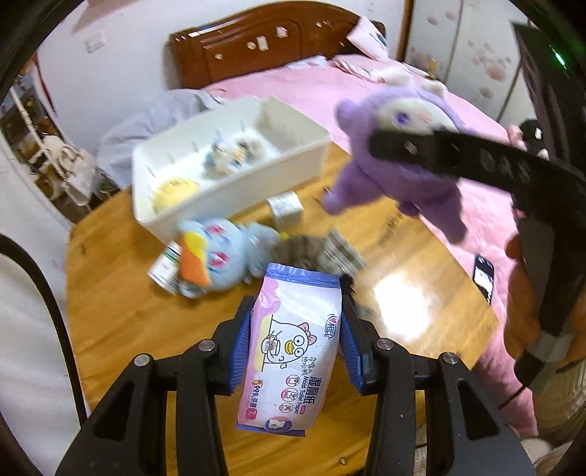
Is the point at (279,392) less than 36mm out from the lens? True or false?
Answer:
False.
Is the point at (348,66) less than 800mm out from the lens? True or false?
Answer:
False.
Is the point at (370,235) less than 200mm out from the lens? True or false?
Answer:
False.
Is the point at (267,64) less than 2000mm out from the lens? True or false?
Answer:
True.
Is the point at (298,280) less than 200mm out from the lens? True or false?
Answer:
True.
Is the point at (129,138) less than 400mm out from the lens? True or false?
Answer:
False.
